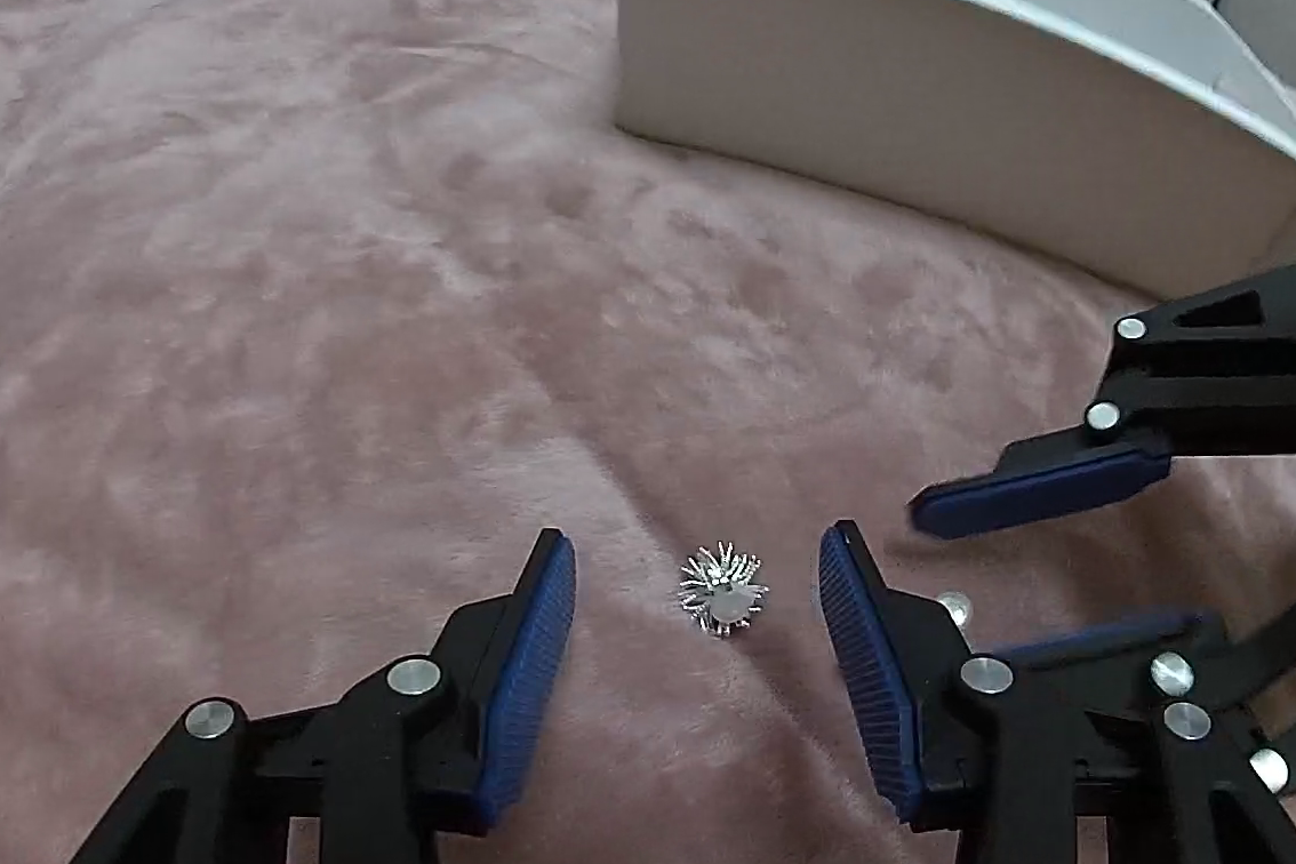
Input: whats closer to the camera the white box or the pink blanket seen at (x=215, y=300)
Output: the pink blanket
Input: How wide is the spiky starburst brooch from the gripper's point of view (cm)? Roughly is fine.
Output: 2 cm
Input: In three-dimensional space, how far apart are the spiky starburst brooch seen at (x=717, y=593) and the pink blanket seen at (x=215, y=300) (cm)? Roughly is fine.
Output: 15 cm
Input: What is the depth value of the spiky starburst brooch (cm)? Roughly is fine.
Output: 15 cm
